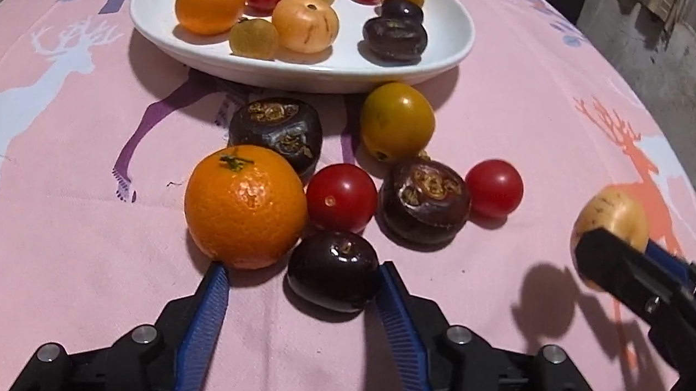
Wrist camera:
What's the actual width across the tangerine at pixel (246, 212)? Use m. Around 0.042 m, I'd say.
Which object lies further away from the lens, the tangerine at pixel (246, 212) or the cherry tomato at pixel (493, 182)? The cherry tomato is the farther one.
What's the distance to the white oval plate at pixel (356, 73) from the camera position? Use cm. It's roughly 14.7 cm from the lens.
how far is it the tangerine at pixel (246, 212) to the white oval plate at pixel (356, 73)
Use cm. Best guess: 8.4 cm.
